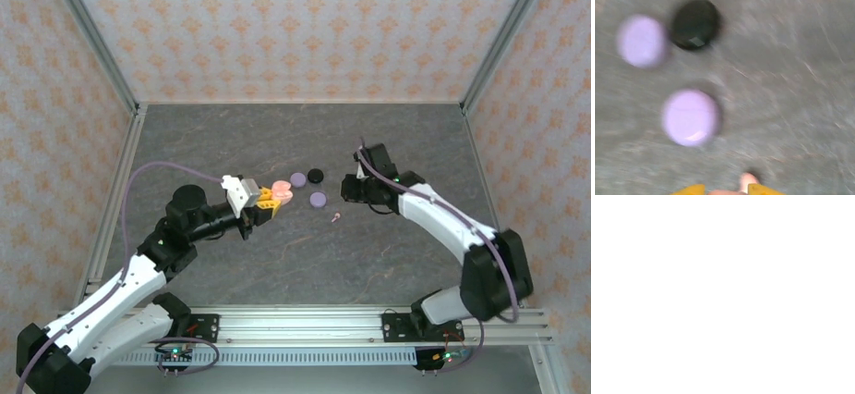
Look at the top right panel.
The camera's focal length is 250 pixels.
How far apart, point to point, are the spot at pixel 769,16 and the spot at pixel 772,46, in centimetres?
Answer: 2.7
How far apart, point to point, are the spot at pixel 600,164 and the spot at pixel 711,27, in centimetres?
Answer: 18.2
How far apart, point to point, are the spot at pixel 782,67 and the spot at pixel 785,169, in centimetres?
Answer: 8.3
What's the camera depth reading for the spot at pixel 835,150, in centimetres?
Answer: 18.6
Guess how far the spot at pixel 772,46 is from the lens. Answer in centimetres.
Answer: 21.2
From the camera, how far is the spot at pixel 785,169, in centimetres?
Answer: 19.7
